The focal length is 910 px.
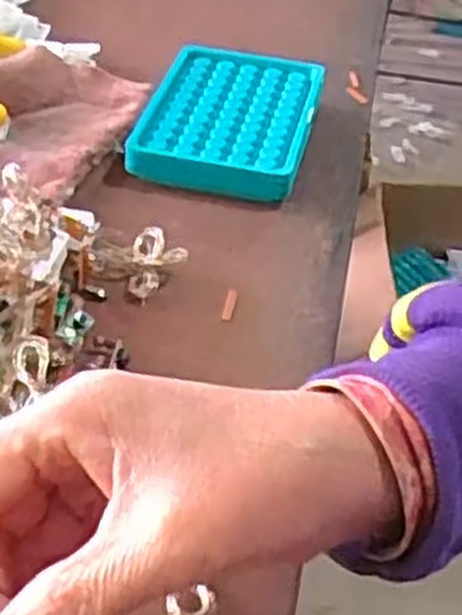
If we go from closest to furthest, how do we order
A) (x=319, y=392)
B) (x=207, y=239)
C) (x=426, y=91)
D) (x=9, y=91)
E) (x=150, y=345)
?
(x=319, y=392)
(x=150, y=345)
(x=207, y=239)
(x=9, y=91)
(x=426, y=91)

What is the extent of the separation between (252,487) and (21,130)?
36.8cm

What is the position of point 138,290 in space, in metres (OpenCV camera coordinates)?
(-0.044, -0.008, 0.442)

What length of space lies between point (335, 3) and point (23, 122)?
13.46 inches

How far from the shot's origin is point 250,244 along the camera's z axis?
0.486m

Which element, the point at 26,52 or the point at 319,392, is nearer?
the point at 319,392

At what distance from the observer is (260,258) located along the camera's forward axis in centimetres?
47.6

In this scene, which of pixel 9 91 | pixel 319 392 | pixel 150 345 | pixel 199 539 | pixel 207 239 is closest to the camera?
pixel 199 539

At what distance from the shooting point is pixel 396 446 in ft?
0.809

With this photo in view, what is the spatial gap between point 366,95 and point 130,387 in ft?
1.412

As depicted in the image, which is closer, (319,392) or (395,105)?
(319,392)

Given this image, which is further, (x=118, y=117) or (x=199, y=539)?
(x=118, y=117)

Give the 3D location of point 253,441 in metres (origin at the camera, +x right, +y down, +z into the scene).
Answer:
(0.006, 0.034, 0.237)

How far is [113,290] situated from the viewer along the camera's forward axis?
44.9 centimetres

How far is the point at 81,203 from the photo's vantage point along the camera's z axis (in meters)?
0.500

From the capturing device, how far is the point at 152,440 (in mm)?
236

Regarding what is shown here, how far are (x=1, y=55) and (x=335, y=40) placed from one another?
28.3 centimetres

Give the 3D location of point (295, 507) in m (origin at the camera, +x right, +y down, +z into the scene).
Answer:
(0.016, 0.049, 0.232)

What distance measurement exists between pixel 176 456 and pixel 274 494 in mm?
26

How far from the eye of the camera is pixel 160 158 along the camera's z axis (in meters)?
0.507

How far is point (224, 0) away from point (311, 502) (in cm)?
60.3

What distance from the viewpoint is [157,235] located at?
0.468 meters

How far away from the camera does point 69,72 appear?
574mm
